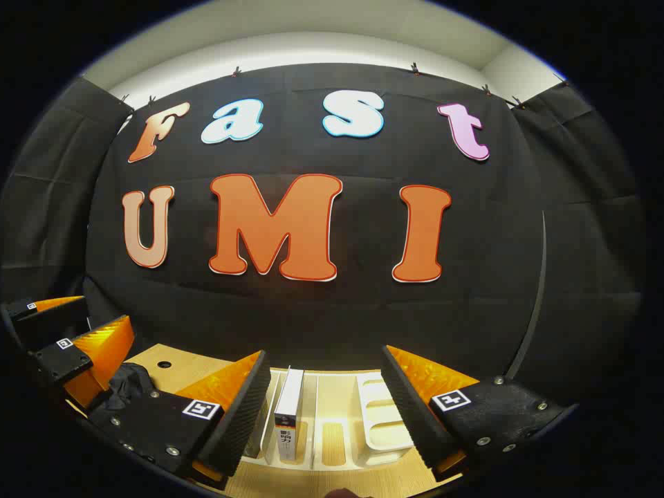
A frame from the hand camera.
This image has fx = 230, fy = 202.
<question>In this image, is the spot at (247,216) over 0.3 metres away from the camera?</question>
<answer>Yes.</answer>
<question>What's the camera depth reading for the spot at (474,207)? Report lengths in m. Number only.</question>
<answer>0.576</answer>
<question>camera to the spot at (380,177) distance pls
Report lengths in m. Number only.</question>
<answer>0.551</answer>
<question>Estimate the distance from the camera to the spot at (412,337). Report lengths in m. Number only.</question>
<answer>0.619</answer>
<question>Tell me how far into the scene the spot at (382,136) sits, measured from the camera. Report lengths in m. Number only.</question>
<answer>0.545</answer>
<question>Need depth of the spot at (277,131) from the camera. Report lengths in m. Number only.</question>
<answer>0.533</answer>
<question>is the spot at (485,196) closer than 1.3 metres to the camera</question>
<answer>Yes.</answer>
